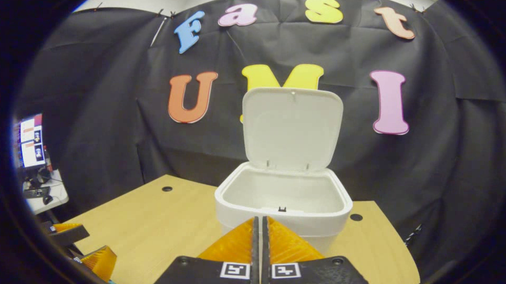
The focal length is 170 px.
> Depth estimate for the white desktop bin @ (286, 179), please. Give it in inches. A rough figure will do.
14
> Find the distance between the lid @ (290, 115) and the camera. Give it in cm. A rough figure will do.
34
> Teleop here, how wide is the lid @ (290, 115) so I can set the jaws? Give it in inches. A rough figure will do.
8
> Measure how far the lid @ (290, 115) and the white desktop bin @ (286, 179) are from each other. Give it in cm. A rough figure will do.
16
